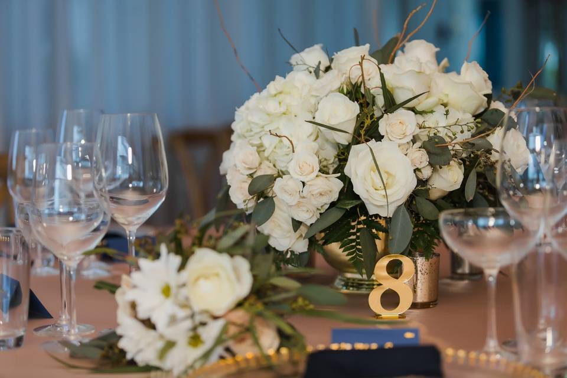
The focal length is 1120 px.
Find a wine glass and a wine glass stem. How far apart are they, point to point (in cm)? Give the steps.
Wine glass: pixel (67, 214), depth ≈ 122.5 cm
Wine glass stem: pixel (491, 312), depth ≈ 112.9 cm
Offset across the image ≈ 45.7 cm
Depth offset = 122.5 − 112.9 = 9.6 cm
Straight-line distance = √(offset across the image² + depth offset²) = √(45.7² + 9.6²) = 46.7 cm
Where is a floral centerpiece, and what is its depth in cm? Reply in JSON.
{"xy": [367, 149], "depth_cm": 130.9}
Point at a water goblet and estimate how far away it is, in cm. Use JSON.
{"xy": [488, 250], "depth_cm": 112.0}
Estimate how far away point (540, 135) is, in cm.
118.0
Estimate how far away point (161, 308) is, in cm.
104.6
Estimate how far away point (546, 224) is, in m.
1.109
